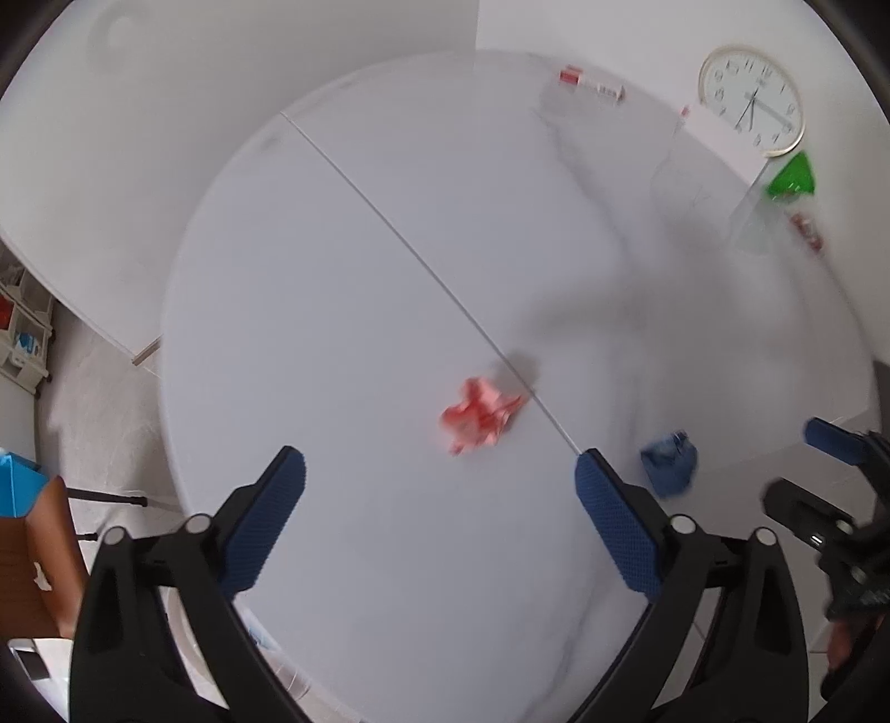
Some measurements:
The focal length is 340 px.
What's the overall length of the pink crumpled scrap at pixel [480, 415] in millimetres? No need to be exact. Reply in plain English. around 47 millimeters
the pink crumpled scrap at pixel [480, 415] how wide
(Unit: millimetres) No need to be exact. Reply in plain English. 31 millimeters, roughly.
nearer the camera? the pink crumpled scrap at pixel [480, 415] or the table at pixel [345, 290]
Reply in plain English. That's the pink crumpled scrap.
